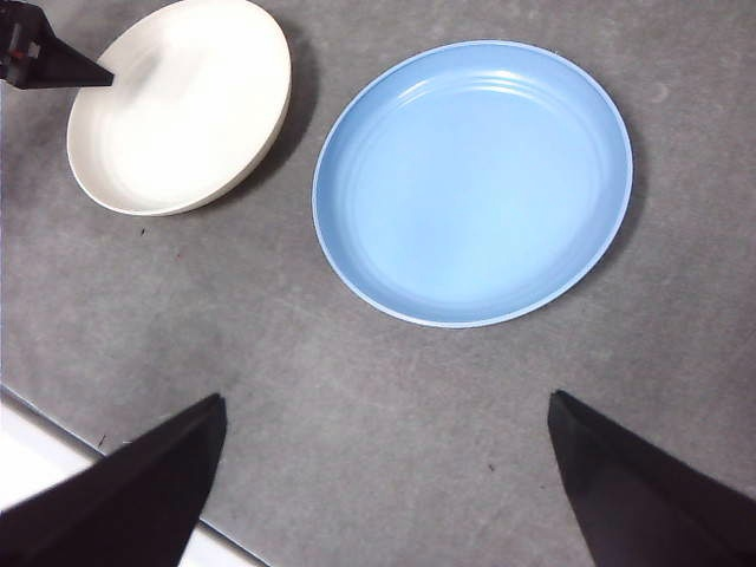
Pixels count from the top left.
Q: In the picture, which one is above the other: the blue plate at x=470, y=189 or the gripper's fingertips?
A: The blue plate at x=470, y=189
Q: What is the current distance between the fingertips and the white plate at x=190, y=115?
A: 39.3 centimetres
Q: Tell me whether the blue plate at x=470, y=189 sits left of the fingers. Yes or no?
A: No
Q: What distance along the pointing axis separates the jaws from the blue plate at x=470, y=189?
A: 25.2 centimetres
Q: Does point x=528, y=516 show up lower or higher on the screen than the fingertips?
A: Lower
